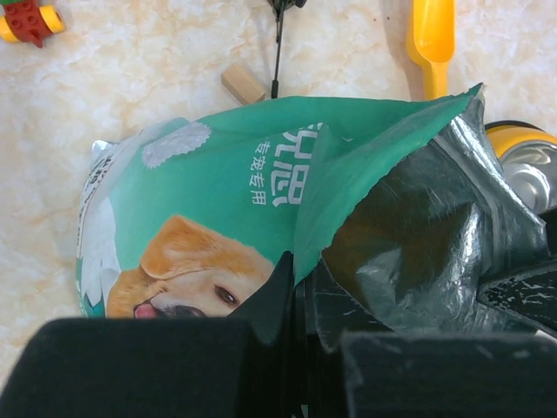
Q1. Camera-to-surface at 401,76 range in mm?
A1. 485 mm.

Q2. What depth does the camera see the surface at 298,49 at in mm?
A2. 474 mm.

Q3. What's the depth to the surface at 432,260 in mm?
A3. 175 mm.

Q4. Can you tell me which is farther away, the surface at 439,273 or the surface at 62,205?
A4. The surface at 62,205.

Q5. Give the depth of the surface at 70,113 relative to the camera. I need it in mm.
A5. 443 mm.

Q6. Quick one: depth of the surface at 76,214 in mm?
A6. 436 mm.

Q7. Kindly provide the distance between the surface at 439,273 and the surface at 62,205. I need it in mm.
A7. 414 mm.

